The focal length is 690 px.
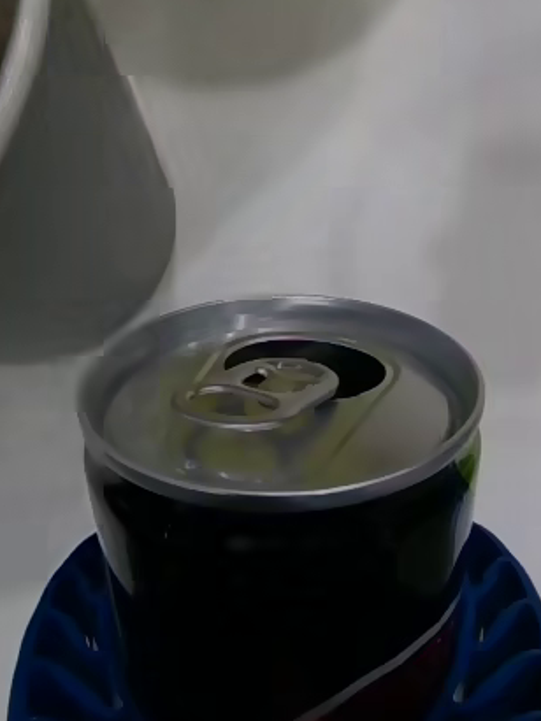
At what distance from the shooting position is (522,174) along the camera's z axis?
358mm

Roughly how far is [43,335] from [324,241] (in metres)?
0.157

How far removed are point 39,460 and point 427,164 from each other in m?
0.261

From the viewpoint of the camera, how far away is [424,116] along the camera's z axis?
365 millimetres

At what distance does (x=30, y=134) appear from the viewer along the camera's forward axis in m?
0.164

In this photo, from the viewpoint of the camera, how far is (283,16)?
0.376 meters

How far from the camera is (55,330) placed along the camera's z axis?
28.8cm

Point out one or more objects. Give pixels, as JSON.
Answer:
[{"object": "can", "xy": [283, 511]}]

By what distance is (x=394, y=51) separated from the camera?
0.369 metres

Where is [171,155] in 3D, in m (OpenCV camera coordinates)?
(-0.055, -0.114, 0.378)

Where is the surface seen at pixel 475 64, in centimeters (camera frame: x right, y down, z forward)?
(11.3, -16.4, 36.4)

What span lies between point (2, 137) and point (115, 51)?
27.0cm

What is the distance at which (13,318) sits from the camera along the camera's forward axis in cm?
23.2

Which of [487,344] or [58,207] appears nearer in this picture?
[58,207]

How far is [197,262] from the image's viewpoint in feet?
1.223

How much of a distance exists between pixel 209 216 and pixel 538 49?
204 millimetres

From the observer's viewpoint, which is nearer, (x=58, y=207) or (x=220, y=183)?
(x=58, y=207)
